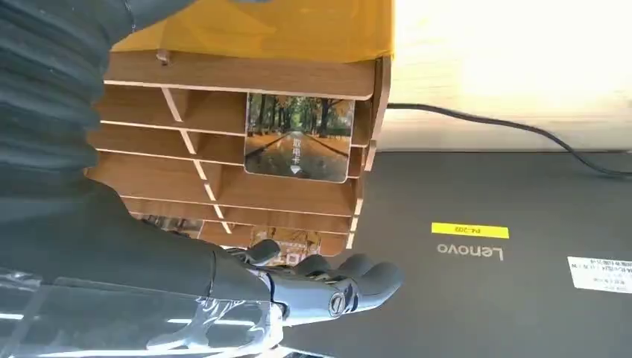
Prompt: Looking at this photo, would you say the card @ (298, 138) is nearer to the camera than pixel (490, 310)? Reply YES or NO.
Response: YES

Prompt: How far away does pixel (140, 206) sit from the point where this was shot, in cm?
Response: 24.2 centimetres.

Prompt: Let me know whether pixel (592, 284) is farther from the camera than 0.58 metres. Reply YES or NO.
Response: NO

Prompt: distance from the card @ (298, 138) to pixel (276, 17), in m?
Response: The distance is about 0.055 metres.

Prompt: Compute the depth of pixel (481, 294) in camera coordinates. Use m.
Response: Approximately 0.282 metres.

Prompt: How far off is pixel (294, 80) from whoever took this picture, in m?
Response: Approximately 0.140 metres.

